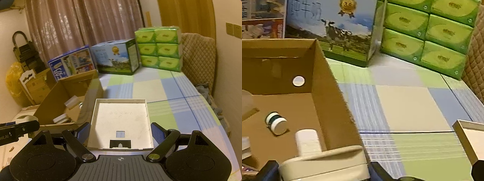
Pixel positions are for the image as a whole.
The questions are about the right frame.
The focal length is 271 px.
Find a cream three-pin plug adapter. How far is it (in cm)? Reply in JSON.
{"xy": [322, 170], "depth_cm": 13.1}
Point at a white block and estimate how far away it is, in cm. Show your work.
Location: (308, 141)
Opposite edges: (296, 144), (318, 139)
Size in the image = √((318 − 296)² + (144 − 139)²) = 23 px
Physical size ≈ 3.8 cm
Depth = focal length × physical size / size in the image = 271 × 3.8 / 23 = 44.8 cm
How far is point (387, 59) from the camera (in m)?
0.781
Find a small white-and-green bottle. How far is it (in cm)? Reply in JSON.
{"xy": [276, 123], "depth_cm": 45.9}
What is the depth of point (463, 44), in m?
0.666
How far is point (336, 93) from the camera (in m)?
0.391
